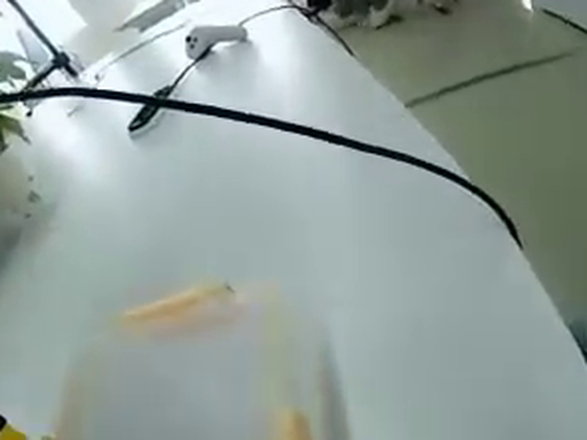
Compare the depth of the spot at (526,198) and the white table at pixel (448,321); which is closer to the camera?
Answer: white table at pixel (448,321)
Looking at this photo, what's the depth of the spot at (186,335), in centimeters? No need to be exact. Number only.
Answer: 25
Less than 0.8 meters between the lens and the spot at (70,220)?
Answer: Yes.
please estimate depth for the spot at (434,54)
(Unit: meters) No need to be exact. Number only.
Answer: 2.28
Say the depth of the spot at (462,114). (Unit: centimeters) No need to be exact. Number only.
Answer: 180
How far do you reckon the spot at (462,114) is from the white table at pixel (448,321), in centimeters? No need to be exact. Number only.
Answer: 183
